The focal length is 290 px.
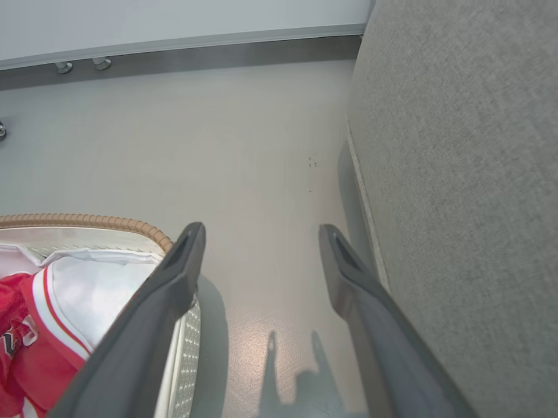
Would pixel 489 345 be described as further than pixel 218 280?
No

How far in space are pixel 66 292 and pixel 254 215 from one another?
0.820 ft

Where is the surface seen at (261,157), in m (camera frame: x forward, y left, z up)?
(0.474, 0.029, 0.086)

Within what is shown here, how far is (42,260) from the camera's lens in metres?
0.288

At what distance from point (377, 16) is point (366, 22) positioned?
0.314m

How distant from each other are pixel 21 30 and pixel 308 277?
664 millimetres

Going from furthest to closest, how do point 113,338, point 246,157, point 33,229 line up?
point 246,157 → point 33,229 → point 113,338

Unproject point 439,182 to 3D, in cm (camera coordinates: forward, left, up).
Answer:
(17.2, -9.1, 1.6)

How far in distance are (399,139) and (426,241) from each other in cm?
7.7

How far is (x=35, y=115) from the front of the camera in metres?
0.533

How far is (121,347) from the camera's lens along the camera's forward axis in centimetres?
5.8

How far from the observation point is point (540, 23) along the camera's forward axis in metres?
0.126

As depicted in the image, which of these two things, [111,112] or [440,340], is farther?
[111,112]

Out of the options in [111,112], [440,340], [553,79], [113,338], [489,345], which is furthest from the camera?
[111,112]

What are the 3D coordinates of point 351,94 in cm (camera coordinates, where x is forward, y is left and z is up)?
(33.0, -8.1, 12.9)

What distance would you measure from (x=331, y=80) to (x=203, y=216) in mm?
361

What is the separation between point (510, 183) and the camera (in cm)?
13.0

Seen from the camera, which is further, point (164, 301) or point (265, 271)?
point (265, 271)

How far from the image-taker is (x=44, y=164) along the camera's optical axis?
474 mm

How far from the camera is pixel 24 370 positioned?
0.773ft

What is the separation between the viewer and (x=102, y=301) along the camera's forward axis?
23.8 centimetres

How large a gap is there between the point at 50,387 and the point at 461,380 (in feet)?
1.041

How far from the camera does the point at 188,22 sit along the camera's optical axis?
0.488 m
